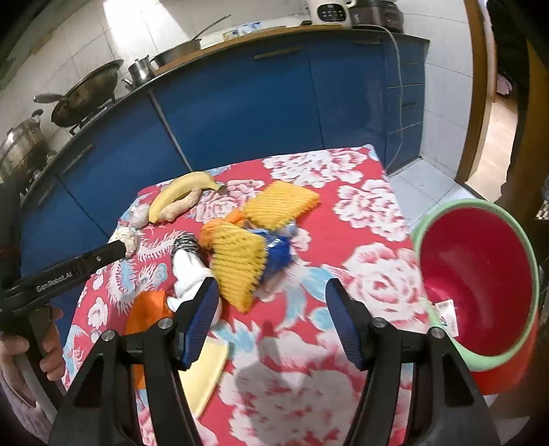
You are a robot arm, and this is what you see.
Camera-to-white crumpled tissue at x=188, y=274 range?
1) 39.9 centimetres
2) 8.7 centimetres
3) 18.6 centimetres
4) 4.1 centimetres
3
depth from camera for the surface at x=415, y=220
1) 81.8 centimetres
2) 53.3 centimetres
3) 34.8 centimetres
1
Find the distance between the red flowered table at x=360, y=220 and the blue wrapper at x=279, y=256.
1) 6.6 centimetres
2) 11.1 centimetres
2
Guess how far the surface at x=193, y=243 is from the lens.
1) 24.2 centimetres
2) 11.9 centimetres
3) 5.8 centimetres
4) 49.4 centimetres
1
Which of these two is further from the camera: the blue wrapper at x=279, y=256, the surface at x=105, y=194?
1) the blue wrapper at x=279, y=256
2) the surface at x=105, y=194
2
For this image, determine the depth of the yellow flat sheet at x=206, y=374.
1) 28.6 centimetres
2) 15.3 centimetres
2
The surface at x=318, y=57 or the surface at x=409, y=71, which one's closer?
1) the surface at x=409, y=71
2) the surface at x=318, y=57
2
